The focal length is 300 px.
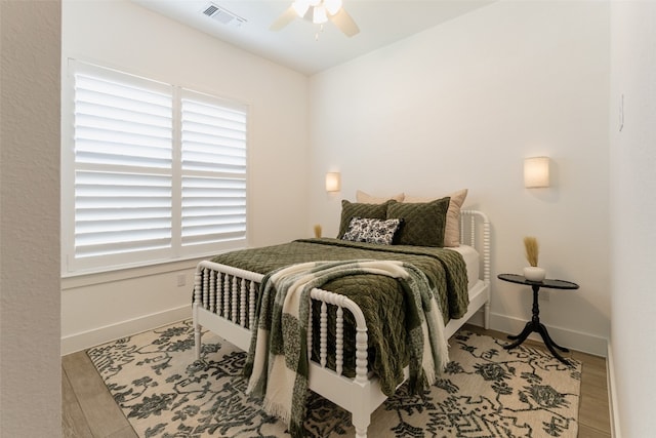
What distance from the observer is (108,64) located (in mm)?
2662

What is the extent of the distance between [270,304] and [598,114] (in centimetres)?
285

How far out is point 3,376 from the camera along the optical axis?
461 millimetres

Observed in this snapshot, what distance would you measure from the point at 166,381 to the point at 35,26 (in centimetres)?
222

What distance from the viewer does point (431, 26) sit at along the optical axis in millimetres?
3227

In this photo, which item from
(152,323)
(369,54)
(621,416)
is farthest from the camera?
(369,54)

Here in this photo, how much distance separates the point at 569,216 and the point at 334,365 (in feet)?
7.75

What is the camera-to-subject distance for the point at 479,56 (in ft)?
9.74

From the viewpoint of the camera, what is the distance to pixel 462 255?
2.57 m

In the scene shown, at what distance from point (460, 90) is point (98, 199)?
353 centimetres

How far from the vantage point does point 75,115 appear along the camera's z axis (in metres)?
2.49

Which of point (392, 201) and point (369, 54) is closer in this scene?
point (392, 201)

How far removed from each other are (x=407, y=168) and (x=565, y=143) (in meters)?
1.44

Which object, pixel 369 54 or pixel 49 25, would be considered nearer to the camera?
pixel 49 25

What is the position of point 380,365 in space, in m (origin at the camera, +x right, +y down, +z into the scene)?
(0.23, 0.65, 1.35)

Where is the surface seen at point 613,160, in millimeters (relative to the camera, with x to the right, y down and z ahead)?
(1922, -393, 2053)

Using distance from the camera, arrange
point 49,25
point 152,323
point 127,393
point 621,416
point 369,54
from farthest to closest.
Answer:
point 369,54
point 152,323
point 127,393
point 621,416
point 49,25

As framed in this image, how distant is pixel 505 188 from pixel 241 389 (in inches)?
108

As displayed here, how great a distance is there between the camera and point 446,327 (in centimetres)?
211

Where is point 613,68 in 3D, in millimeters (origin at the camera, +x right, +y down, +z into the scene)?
(1934, -1021, 2066)

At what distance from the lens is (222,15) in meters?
2.99

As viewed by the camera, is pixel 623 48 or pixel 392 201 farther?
pixel 392 201

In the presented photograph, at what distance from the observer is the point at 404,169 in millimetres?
3527
